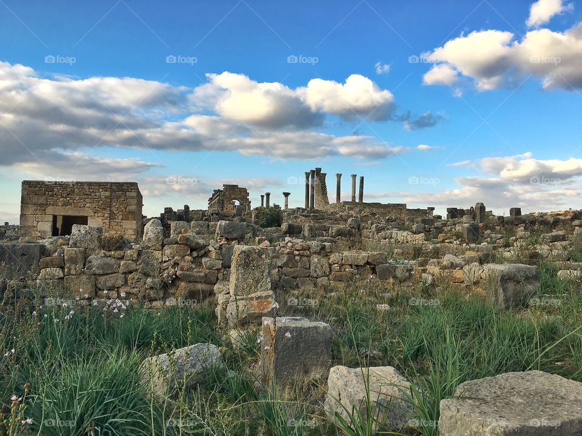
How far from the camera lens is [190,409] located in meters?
3.43

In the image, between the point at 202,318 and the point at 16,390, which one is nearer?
the point at 16,390

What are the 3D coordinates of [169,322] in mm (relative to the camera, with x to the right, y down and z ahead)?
(-1511, 1300, 5559)

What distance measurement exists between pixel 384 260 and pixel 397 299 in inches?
52.8

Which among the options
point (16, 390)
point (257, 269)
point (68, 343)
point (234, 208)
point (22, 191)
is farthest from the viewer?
point (234, 208)

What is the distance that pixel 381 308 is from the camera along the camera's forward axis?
6.26 m

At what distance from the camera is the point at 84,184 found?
669 inches

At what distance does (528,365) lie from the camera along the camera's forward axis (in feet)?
13.2

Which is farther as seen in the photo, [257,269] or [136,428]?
[257,269]

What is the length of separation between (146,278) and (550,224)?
1647 cm

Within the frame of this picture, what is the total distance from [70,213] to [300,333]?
15340 mm

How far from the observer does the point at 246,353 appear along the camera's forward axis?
4.65m

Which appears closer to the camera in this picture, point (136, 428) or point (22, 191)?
point (136, 428)

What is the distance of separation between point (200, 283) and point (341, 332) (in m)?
3.13

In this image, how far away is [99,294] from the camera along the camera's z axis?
7.29 m

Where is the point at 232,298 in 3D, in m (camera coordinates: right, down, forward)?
(-0.79, 1.08, 6.00)

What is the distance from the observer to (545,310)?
623cm

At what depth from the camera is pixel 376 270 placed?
8414 millimetres

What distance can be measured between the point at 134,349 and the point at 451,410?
287 centimetres

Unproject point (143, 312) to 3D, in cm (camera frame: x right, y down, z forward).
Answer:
(-203, 129, 614)

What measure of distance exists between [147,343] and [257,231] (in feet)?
32.0

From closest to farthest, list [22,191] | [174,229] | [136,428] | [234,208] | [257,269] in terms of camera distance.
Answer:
[136,428] → [257,269] → [174,229] → [22,191] → [234,208]

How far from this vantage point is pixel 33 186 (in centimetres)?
1667
